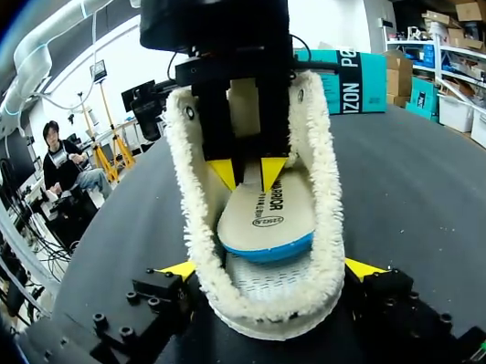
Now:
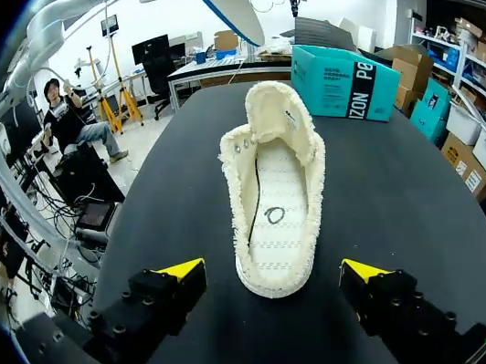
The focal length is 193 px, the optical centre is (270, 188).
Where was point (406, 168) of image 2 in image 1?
[421, 144]
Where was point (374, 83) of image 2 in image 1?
[361, 70]
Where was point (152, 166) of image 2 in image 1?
[126, 186]
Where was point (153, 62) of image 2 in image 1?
[143, 108]
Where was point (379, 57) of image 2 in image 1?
hidden
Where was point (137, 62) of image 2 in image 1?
[128, 109]
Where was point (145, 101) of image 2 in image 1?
[140, 150]
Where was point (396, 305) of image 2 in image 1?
on the gripper
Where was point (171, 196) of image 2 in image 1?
[139, 211]
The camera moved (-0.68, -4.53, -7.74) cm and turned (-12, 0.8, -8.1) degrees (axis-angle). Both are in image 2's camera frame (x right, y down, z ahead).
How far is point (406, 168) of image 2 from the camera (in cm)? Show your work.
Same point in image 1: (421, 144)
Lens distortion: too large to triangulate
Estimated depth ≈ 29.8 cm
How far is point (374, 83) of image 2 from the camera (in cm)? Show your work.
Same point in image 1: (361, 70)
Lens distortion: too large to triangulate
Estimated depth ≈ 35.1 cm
